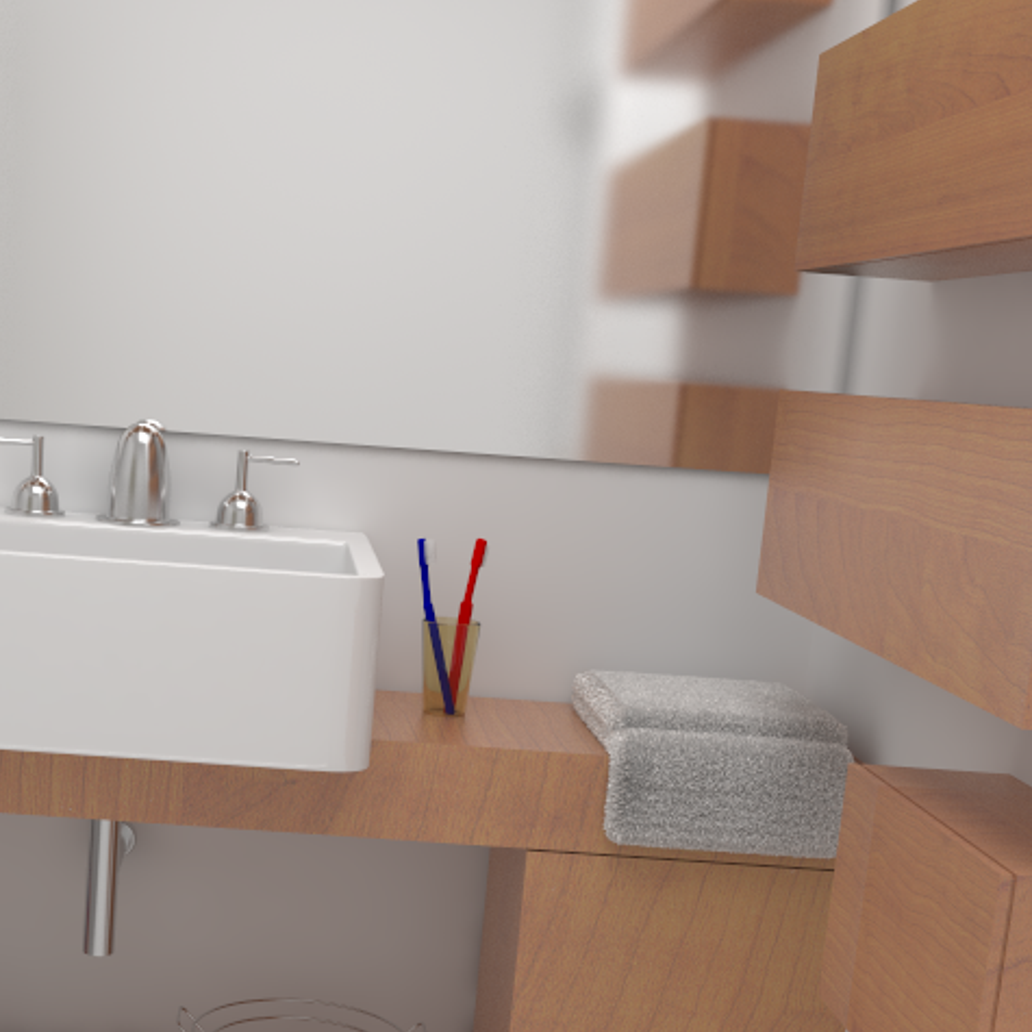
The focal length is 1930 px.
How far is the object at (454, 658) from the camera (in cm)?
251.8
